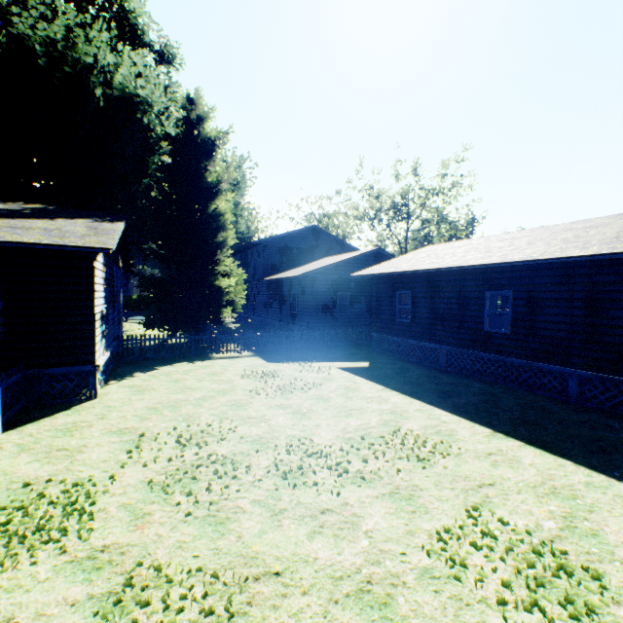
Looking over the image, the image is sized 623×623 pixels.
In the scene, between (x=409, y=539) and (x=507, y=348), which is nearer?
(x=409, y=539)

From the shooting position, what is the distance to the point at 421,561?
152 inches

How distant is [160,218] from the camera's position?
1848 centimetres

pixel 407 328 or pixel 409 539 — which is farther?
pixel 407 328

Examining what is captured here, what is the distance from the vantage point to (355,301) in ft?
72.6

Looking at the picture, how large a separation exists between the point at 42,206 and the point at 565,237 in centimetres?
2001

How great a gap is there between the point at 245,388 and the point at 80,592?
7447 millimetres

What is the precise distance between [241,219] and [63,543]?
7695 cm

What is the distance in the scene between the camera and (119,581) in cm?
354

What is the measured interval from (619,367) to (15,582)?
13.3 metres

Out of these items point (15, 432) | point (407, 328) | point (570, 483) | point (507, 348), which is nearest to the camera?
point (570, 483)

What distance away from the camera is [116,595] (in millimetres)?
3375

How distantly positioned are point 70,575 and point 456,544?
473 cm

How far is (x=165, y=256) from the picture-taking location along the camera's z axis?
1875 centimetres

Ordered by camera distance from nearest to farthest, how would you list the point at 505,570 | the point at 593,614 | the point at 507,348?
the point at 593,614
the point at 505,570
the point at 507,348

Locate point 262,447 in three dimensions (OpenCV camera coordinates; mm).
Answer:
(-1057, 2920, 6699)

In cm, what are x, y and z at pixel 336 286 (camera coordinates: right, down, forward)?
(170, -170, 2133)

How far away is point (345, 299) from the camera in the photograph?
110 feet

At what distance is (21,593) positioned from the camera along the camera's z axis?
3381 mm

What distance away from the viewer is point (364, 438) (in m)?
7.09

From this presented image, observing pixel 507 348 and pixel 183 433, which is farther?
pixel 507 348

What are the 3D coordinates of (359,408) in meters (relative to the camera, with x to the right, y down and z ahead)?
(1.41, 2.83, 9.12)

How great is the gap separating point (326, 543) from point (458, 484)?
8.99 ft
